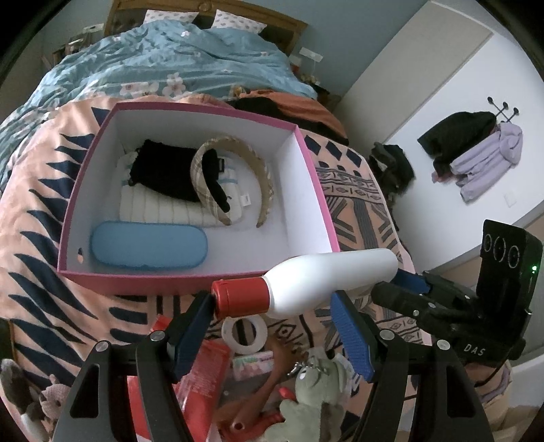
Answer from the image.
Determine whether the red cap is wider than 4cm.
[a] Yes
[b] No
b
Compute the depth of the plush toy @ (322, 398) in camera coordinates.
[a] 16.0cm
[b] 24.0cm
[c] 10.7cm
[d] 7.1cm
a
Give me the range from the camera to the pink box.
[a] 95.3cm
[b] 30.5cm
[c] 53.9cm
b
Camera-wise, the red packet or the red cap, which is closer?
[a] the red packet
[b] the red cap
b
